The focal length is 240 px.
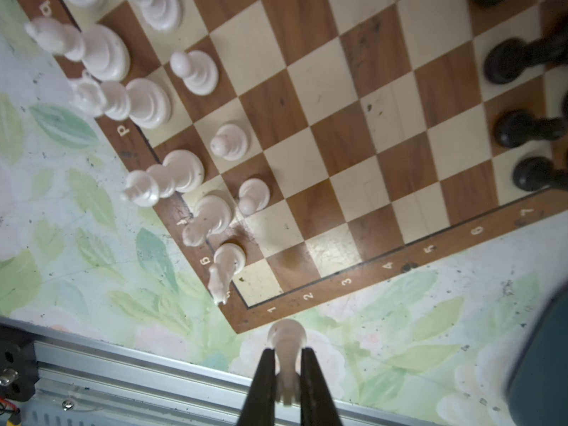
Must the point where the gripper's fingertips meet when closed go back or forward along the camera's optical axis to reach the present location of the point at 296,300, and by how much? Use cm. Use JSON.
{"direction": "forward", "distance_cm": 5.6}

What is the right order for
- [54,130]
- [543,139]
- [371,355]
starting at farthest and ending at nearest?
[371,355] > [54,130] > [543,139]

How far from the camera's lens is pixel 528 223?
12.6cm

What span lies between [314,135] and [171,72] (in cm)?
7.1

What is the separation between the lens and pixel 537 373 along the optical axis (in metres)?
0.15

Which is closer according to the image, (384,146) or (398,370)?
(384,146)

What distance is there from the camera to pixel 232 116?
0.12 metres

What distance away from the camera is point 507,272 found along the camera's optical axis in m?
0.15

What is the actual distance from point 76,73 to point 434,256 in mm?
203

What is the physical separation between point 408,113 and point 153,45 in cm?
11.9

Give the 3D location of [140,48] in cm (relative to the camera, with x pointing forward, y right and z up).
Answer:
(11.1, -6.4, 6.8)

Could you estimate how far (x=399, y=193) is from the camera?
124 millimetres

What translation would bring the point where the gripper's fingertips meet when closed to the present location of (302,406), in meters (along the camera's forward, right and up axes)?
(-0.017, 0.006, -0.004)

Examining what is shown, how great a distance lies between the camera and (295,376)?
8.5 centimetres

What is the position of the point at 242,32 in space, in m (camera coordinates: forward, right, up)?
(0.107, -0.018, 0.073)

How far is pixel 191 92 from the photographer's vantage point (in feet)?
0.38

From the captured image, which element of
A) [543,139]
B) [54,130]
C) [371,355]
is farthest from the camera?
[371,355]

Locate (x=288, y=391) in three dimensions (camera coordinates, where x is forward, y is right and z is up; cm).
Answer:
(8.1, 0.2, -5.9)

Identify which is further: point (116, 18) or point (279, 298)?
point (279, 298)

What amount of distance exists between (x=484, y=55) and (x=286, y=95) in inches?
3.41

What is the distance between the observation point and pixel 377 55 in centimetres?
10.7

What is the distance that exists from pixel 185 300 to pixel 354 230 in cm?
12.8

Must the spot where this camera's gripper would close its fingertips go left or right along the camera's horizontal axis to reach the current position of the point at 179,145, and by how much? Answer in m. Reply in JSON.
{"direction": "left", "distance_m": 0.053}

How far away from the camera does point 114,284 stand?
0.17 m

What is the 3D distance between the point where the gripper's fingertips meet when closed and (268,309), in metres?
0.06

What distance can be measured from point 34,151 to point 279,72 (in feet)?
0.50

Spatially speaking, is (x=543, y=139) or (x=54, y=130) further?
(x=54, y=130)
